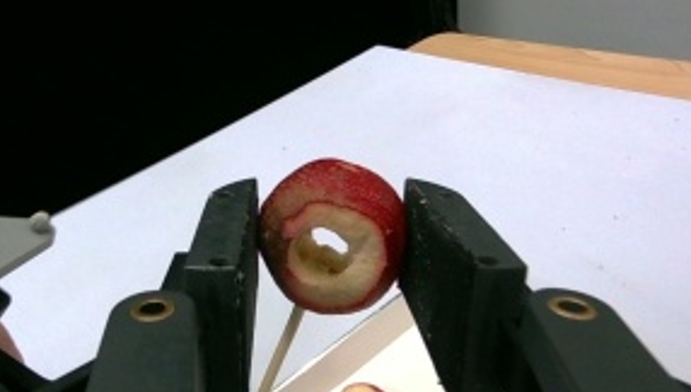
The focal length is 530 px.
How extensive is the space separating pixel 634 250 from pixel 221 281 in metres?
0.273

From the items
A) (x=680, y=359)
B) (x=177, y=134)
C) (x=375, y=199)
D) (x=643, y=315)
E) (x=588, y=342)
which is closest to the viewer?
(x=588, y=342)

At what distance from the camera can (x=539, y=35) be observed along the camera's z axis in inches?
67.83

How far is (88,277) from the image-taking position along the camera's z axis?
377 millimetres

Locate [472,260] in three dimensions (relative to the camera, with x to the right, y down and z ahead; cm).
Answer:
(1.7, 0.9, 7.4)

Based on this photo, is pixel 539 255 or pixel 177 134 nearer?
pixel 539 255

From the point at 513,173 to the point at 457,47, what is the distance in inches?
11.08

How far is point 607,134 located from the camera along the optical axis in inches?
14.91

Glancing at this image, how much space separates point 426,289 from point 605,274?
224 millimetres

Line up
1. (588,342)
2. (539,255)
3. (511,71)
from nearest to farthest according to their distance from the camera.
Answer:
(588,342), (539,255), (511,71)

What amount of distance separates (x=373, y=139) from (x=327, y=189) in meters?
0.364

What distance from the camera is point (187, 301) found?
0.069 meters

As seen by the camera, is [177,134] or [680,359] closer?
[680,359]

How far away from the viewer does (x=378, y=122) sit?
47.2 centimetres

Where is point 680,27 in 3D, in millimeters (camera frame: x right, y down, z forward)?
(853, -433, 1440)

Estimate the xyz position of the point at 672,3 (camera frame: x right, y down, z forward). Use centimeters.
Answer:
(82.7, -49.1, 142.3)

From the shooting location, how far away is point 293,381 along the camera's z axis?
245 mm

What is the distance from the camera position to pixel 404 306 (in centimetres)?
27.4

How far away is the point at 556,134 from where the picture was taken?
0.393m

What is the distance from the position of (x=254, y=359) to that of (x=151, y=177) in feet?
0.889

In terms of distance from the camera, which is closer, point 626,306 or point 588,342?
point 588,342

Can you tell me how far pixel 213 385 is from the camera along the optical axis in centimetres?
7.4
